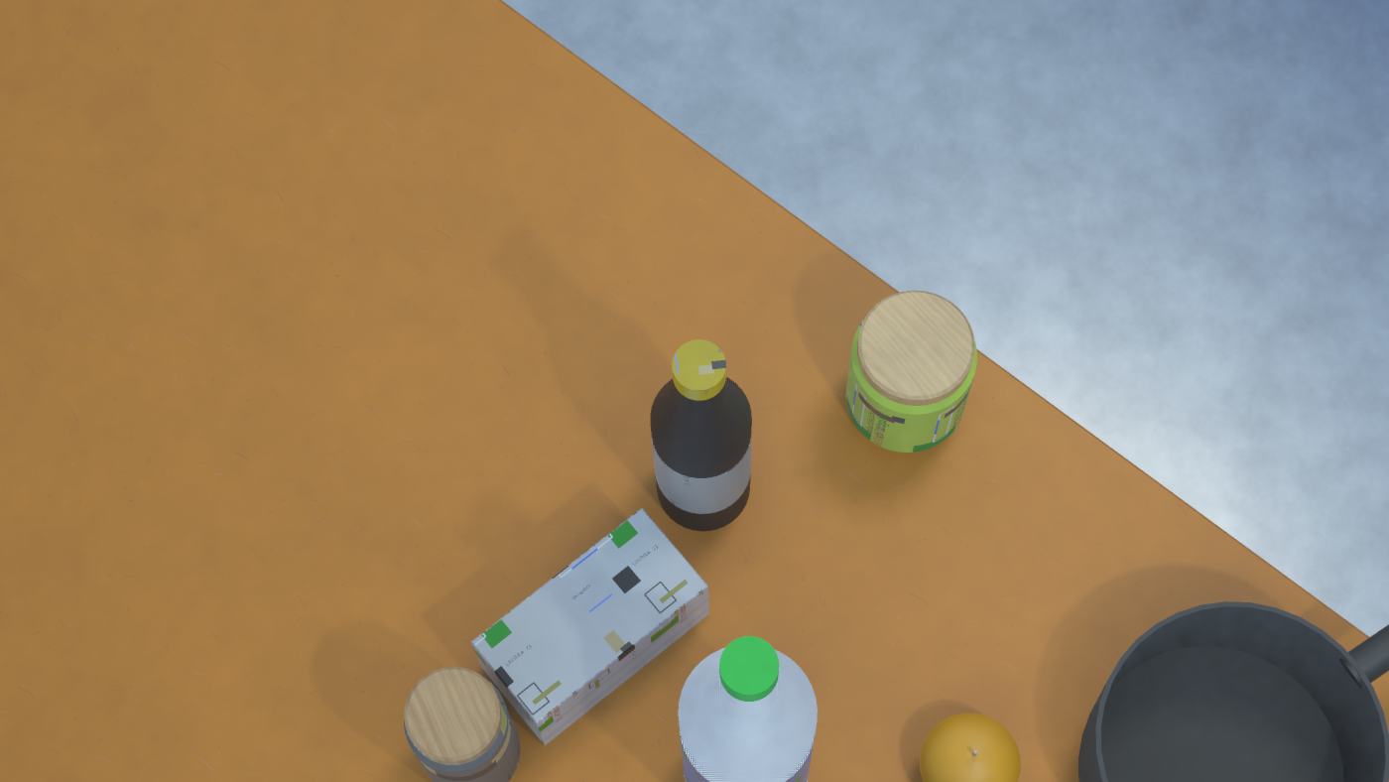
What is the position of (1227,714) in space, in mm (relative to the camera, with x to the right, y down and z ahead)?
(330, 200, 1522)

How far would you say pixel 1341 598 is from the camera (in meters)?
2.439

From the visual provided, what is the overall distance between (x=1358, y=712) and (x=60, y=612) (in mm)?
803

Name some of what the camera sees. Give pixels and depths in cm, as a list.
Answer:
- box (592,626): 147.7 cm

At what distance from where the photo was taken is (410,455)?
5.212 ft

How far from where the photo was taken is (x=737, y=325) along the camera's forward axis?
1615 millimetres

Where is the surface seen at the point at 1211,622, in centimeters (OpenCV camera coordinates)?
(31.2, 14.0, 148.4)

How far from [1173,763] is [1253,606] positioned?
0.407 ft

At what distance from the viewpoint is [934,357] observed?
4.908ft

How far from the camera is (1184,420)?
2.503 metres

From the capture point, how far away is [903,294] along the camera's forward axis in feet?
4.954

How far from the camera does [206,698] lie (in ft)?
5.047

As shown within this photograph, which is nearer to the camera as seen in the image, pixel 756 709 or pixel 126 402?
pixel 756 709

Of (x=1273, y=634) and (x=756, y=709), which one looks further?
(x=1273, y=634)

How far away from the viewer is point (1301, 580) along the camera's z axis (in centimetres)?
244.6

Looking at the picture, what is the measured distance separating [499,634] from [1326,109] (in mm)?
1454

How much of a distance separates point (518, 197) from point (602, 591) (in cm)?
30.5

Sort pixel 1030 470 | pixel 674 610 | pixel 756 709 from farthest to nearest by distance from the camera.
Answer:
pixel 1030 470
pixel 674 610
pixel 756 709
